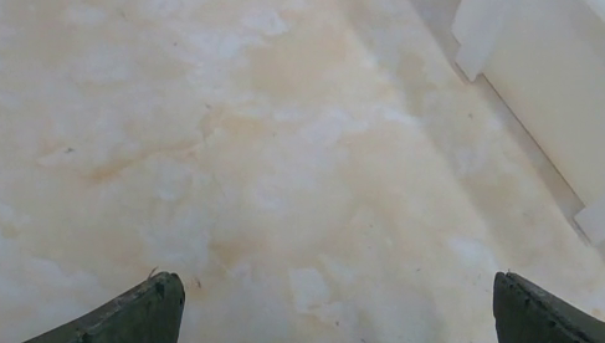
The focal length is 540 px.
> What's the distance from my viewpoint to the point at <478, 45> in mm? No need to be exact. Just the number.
233
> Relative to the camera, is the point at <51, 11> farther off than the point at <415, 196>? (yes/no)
Yes.
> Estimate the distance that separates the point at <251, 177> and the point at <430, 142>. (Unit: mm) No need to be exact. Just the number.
78
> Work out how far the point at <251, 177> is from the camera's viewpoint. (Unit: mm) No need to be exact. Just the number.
218
